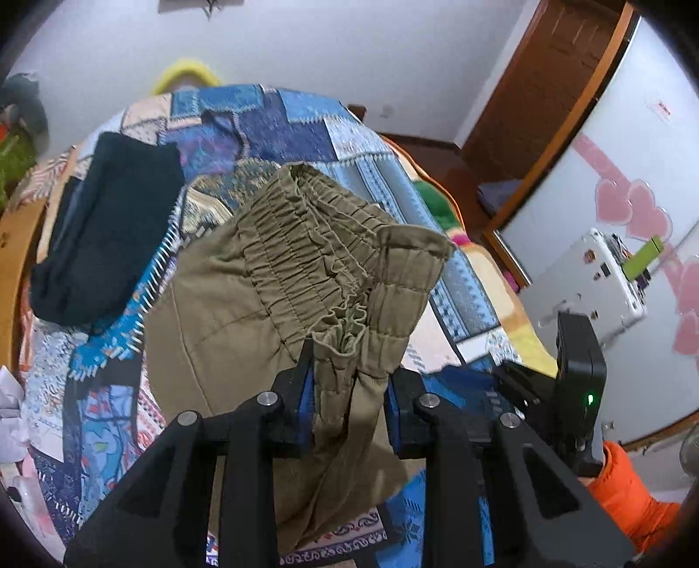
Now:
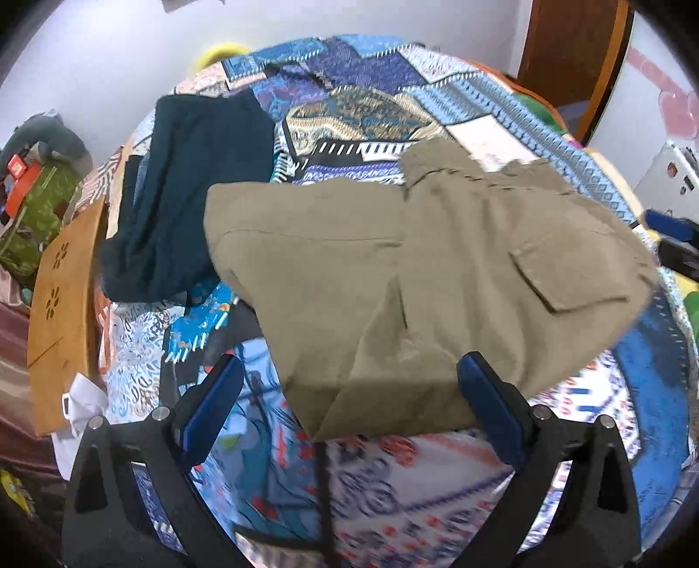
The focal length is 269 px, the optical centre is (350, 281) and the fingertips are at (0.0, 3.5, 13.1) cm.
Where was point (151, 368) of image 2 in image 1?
[59, 380]
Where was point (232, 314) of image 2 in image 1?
[112, 361]
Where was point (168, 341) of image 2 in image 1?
[73, 361]
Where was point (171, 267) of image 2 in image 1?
[82, 300]
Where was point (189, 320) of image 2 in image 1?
[89, 348]
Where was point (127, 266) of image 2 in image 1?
[49, 289]
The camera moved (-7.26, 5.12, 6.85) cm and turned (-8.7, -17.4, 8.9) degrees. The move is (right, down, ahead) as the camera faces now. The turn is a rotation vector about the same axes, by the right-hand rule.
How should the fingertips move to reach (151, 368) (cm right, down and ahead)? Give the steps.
Match in image 1: (59, 380)
Lens distortion: too large to triangulate
Depth ≈ 21.6 cm
Right of the camera ≈ -21.1 cm
Down from the camera ≈ 9.3 cm
From the fingertips = (right, down, depth) - fingertips = (-21.1, 9.3, 21.6) - (0.0, 3.5, 13.1) = (-21.1, 5.8, 8.5) cm
Between the fingers? no
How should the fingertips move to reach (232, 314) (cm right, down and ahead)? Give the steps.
Match in image 1: (112, 361)
Lens distortion: too large to triangulate
Depth ≈ 15.7 cm
Right of the camera ≈ -7.4 cm
Down from the camera ≈ 2.1 cm
From the fingertips = (right, down, depth) - fingertips = (-7.4, 2.1, 15.7) - (0.0, 3.5, 13.1) = (-7.4, -1.4, 2.6) cm
Between the fingers? no
